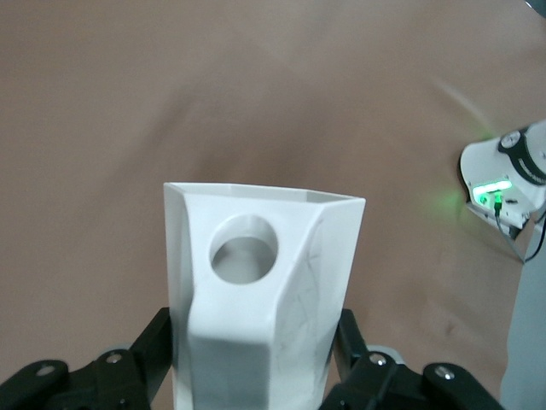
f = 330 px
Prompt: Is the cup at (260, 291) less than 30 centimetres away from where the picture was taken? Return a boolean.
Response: true

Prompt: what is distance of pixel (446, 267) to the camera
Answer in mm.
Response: 684

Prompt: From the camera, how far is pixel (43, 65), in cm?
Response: 50.8

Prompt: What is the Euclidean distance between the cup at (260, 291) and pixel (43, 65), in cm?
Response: 58.0

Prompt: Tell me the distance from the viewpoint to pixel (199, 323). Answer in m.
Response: 0.117

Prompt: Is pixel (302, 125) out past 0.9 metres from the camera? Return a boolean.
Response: false

